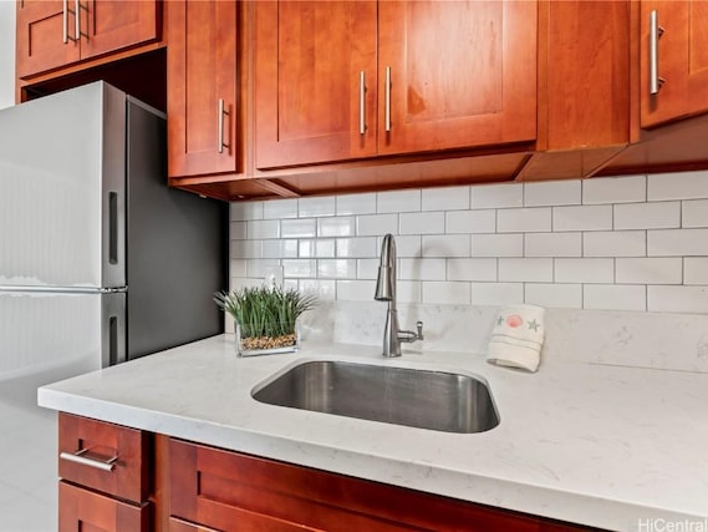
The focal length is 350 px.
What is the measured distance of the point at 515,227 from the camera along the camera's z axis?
1118 mm

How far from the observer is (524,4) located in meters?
0.79

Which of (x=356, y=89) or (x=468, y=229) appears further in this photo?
(x=468, y=229)

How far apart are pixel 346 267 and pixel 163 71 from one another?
41.7 inches

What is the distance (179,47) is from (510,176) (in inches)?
43.6

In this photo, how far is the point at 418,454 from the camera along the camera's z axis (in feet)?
1.79

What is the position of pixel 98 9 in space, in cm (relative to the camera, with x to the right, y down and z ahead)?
(-85, -86, 115)

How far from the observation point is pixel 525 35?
795 millimetres

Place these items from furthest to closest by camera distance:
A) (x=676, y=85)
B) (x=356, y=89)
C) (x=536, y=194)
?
(x=536, y=194) → (x=356, y=89) → (x=676, y=85)

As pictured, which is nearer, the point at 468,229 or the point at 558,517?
the point at 558,517

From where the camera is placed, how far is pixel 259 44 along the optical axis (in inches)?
39.9

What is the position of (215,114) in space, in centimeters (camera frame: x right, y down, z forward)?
(-42, -46, 106)

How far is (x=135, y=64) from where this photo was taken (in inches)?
48.9

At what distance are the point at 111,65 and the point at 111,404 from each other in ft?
3.77

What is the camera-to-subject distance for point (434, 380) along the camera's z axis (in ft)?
3.38

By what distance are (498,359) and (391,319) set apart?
32 centimetres

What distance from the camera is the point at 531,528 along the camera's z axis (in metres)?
0.50

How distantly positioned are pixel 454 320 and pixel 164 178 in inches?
42.9

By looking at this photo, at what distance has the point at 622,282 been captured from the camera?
1.03 meters

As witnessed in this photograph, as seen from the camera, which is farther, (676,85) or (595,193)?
(595,193)

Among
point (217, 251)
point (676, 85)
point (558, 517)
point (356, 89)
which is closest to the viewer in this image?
point (558, 517)

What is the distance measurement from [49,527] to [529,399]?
1361 mm

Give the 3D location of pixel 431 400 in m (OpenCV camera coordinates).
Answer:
(0.22, 0.39, 1.03)
